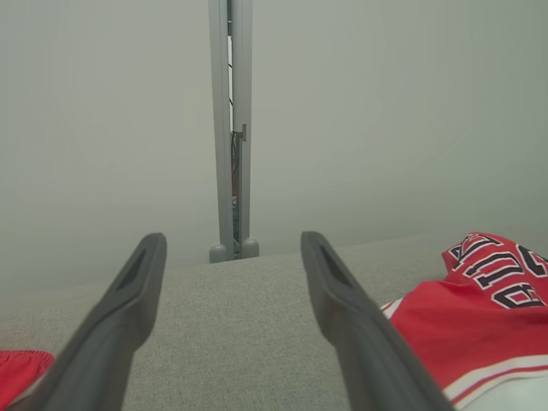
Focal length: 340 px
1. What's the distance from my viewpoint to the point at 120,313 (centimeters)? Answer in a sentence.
The range from the camera to the point at 120,313 is 7 centimetres.
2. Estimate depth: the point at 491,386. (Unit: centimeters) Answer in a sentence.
Relative to the camera, the point at 491,386 sits at a depth of 25 centimetres.
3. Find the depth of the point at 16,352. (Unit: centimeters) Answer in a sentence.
The camera sees the point at 16,352 at a depth of 26 centimetres.
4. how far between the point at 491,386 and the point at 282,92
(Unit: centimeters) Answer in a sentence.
distance from the point at 491,386 to the point at 282,92 is roughly 58 centimetres
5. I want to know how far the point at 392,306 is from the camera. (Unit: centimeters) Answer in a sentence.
The scene depth at the point at 392,306 is 31 centimetres.
